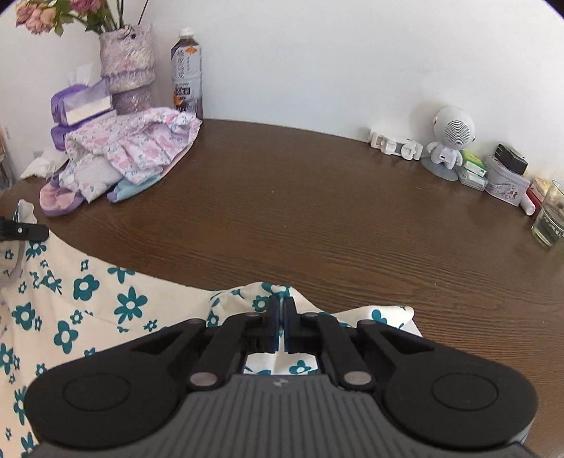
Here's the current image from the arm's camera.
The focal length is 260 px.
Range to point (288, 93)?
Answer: 46.5 centimeters from the camera.
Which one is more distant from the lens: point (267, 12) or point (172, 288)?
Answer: Point (267, 12) is farther.
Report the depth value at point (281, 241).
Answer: It's 26.6 centimeters away.
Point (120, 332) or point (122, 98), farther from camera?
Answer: point (122, 98)
